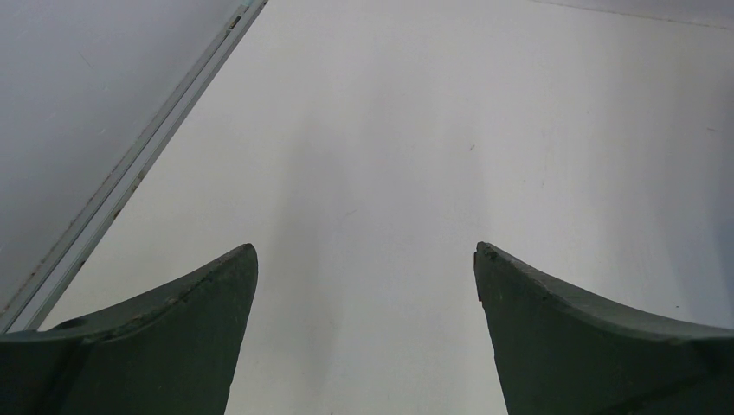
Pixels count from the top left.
Question: What is the distance between the surface at <541, 247> and the surface at <432, 77>, measured point to point? Tell me briefly.
Answer: Close to 18.8 centimeters.

Question: What's the distance to the surface at <153, 73> from the camera position? Tell me briefly.
Answer: That's 34.8 centimeters.

Question: How far is the surface at <301, 57> located from the surface at <153, 73>? Tell me briefly.
Answer: That's roughly 14.0 centimeters.

Question: At what distance from the camera does the surface at <683, 185> appear? Tell me briefly.
Answer: 28.6 centimeters or so.

Question: Tell me: the surface at <541, 247> or the surface at <164, 61>, which is nearer the camera? Tell me briefly.
Answer: That would be the surface at <541, 247>.

Question: Which lies at the greater depth: the surface at <432, 77> or the surface at <208, 290>? Tell me briefly.
Answer: The surface at <432, 77> is further.

